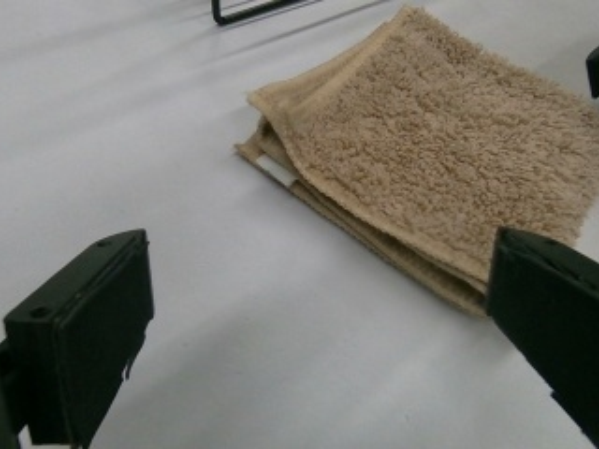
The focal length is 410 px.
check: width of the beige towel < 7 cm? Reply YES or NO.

NO

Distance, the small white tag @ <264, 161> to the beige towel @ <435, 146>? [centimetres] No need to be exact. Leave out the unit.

7

